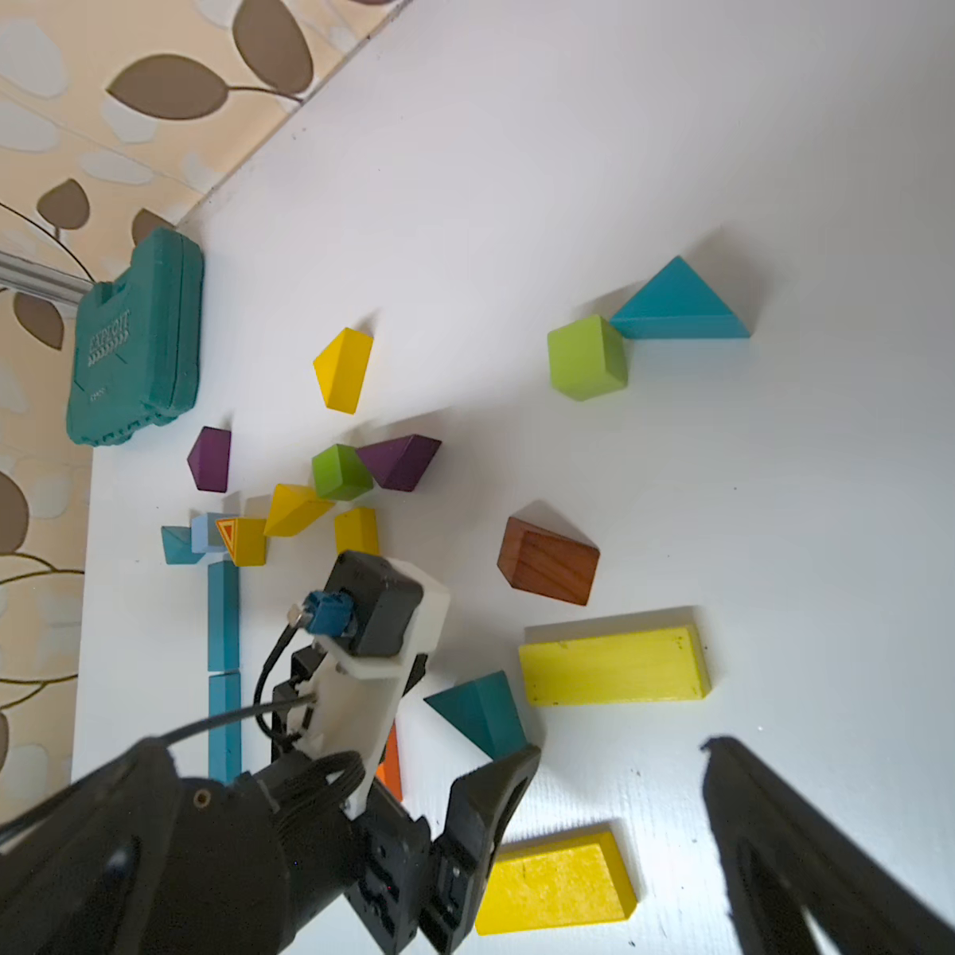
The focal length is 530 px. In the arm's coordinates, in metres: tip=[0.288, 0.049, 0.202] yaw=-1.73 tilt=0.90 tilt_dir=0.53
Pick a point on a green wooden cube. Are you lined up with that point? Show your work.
Green wooden cube: at (590, 372)
Spot straight below the gripper: (695, 659)
Gap right in the picture ≈ -0.034 m
Gap up in the picture ≈ 0.125 m
Picture right, in the arm's axes = (cos(yaw), sin(yaw)) = (cos(-1.73), sin(-1.73)) = (-0.159, -0.987)
Picture up, in the arm's axes = (-sin(yaw), cos(yaw)) = (0.987, -0.159)
Move = gap right × picture right + gap up × picture up = -0.034 × (-0.159, -0.987) + 0.125 × (0.987, -0.159) = (0.129, 0.014) m
Goal = tip + move = (0.288, 0.049) + (0.129, 0.014) = (0.417, 0.063) m
Length of the move = √(0.129² + 0.014²) = 0.130 m
Lined up (within 0.02 m)? 0.130 ≥ 0.02, so no
